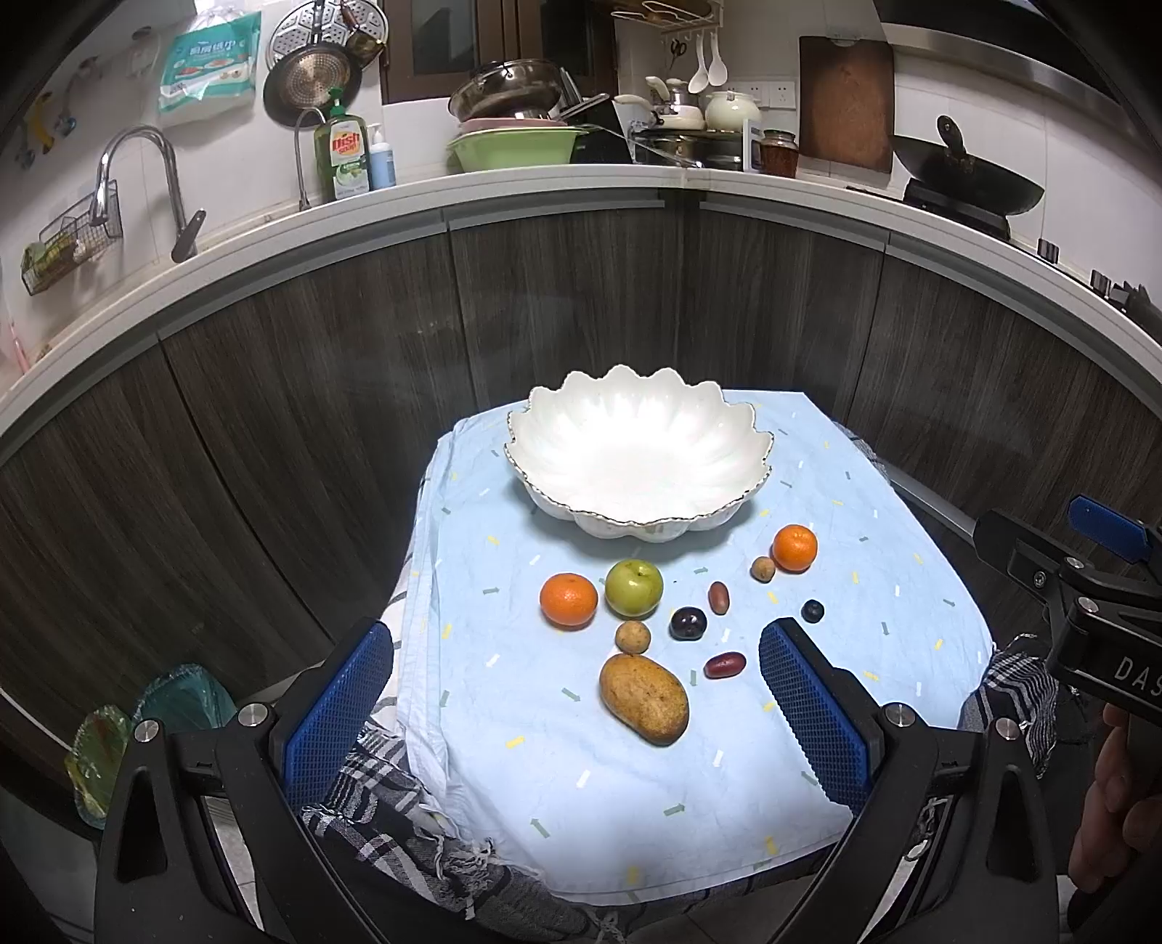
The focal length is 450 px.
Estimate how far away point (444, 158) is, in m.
0.816
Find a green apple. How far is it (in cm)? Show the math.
Pixel: (634, 587)
Endpoints: (634, 558), (634, 619)
Apparent size = 619 − 558 = 61 px
Real size ≈ 4.9 cm
Distance = focal length × real size ÷ apparent size = 450 × 4.9 ÷ 61 = 36.1 cm
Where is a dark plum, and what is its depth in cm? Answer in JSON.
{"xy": [687, 623], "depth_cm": 33.3}
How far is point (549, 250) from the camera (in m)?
0.586
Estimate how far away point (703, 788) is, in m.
0.244
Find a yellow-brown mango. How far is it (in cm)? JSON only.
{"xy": [645, 698], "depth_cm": 27.5}
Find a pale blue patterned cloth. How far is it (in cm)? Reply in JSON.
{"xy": [654, 785], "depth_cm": 25.0}
